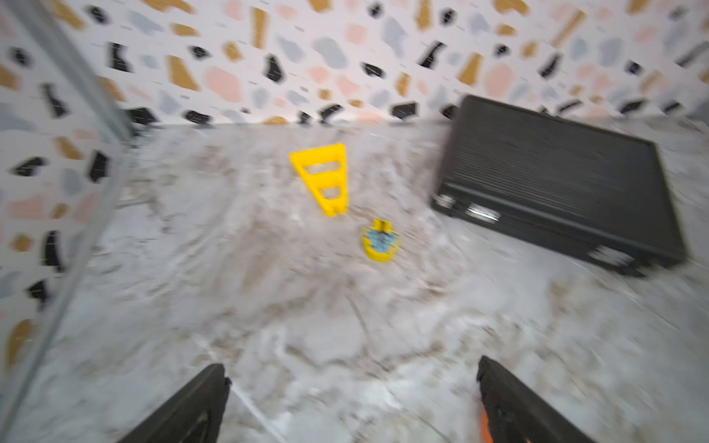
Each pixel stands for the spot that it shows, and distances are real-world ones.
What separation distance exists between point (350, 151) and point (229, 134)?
217 millimetres

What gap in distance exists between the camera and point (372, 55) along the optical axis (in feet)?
1.464

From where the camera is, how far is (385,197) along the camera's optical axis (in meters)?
0.400

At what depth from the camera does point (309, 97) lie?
0.485m

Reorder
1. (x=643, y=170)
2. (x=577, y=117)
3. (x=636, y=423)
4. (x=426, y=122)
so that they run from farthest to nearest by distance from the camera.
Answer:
(x=577, y=117)
(x=426, y=122)
(x=643, y=170)
(x=636, y=423)

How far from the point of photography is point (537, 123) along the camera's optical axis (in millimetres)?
401

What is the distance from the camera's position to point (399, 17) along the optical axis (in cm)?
40.8

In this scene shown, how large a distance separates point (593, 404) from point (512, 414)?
0.315 m

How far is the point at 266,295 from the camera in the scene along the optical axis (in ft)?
1.016

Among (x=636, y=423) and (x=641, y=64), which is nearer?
(x=636, y=423)

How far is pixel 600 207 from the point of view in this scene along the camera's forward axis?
328 mm

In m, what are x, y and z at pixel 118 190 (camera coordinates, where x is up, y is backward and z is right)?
(0.043, -0.382, -0.354)

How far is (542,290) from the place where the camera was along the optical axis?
0.334 metres

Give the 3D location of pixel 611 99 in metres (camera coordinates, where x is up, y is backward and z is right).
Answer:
(0.244, -0.559, 0.547)

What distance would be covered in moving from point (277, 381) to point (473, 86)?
1.849 ft

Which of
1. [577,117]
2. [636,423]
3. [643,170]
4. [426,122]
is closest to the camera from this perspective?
[636,423]

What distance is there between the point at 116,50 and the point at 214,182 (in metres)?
0.240

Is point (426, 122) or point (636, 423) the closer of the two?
point (636, 423)

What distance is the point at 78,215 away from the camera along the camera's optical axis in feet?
1.262

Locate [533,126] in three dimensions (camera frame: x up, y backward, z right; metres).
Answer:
(0.135, -0.398, 0.272)

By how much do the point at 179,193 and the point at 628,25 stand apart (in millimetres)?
785

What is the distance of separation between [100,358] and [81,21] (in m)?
0.429

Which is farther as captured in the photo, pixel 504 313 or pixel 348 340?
pixel 504 313
